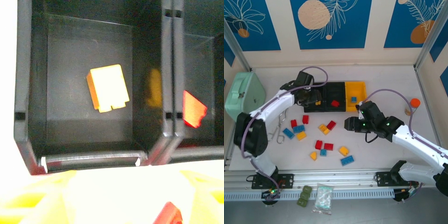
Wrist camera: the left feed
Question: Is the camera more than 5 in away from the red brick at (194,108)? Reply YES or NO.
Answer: YES

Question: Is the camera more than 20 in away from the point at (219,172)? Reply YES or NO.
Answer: NO

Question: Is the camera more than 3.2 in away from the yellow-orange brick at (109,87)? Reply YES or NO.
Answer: YES

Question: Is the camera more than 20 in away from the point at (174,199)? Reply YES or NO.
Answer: NO

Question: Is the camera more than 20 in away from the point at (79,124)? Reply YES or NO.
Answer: NO

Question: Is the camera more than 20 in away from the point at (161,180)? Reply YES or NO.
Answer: NO

